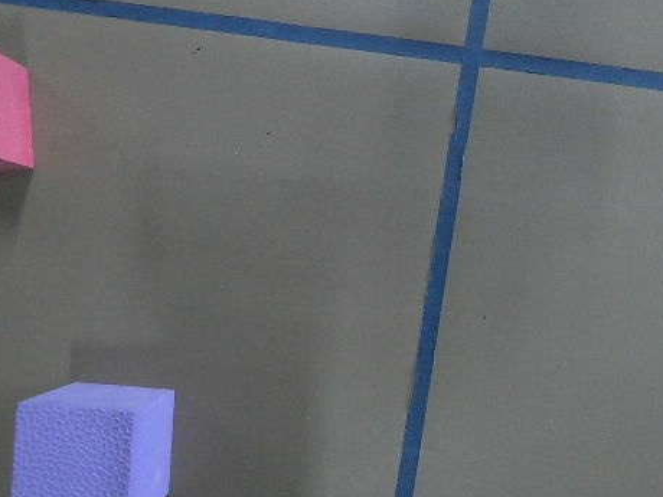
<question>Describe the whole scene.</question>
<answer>The view looks down on a plain grey surface with two strips of blue tape crossing near the top right. A purple block with a textured side sits at the bottom left, and part of a pink object shows at the left edge.</answer>
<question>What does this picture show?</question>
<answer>It shows a grey surface marked with crossing blue tape, with a purple block and a partly visible pink object on the left.</answer>
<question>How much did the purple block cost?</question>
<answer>I can't tell from the photo.</answer>
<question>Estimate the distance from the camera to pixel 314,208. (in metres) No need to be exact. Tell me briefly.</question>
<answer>0.39m from the camera.</answer>
